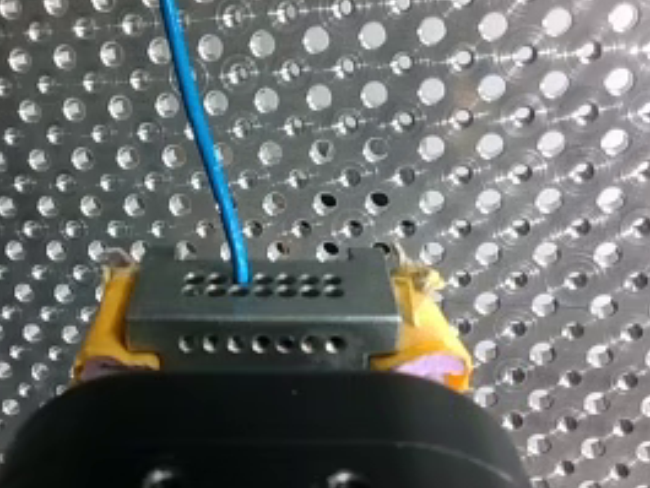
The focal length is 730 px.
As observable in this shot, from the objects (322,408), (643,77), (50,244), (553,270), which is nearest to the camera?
(322,408)

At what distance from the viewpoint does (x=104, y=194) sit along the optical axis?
0.298 m

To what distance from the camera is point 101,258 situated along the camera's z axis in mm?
310

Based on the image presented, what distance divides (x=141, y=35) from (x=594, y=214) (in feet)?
0.581

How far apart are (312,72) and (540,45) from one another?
3.03 inches

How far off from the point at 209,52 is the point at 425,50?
0.079 meters

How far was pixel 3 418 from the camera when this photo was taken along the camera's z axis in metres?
0.349

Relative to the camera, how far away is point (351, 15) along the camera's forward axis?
258mm

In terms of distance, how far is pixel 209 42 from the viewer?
0.887ft

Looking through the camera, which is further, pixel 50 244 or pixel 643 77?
pixel 50 244

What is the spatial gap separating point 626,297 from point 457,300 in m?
0.059

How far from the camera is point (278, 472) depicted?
7.5 cm

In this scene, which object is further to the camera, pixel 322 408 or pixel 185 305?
pixel 185 305

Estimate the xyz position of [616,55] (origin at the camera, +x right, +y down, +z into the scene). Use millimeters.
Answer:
(94, -61, 249)

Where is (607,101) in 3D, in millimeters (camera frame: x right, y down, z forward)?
(93, -47, 254)

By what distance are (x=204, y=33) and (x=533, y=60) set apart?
116 mm

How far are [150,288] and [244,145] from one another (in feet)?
0.519

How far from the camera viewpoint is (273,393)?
0.086 m

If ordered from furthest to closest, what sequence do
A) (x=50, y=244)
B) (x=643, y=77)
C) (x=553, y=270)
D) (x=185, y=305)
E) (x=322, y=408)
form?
(x=50, y=244)
(x=553, y=270)
(x=643, y=77)
(x=185, y=305)
(x=322, y=408)

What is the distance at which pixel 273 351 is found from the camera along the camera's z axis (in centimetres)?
12.7

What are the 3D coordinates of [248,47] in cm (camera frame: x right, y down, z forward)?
(-2.8, -7.2, 26.8)

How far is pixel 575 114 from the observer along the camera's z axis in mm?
258

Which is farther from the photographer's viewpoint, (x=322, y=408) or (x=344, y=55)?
(x=344, y=55)
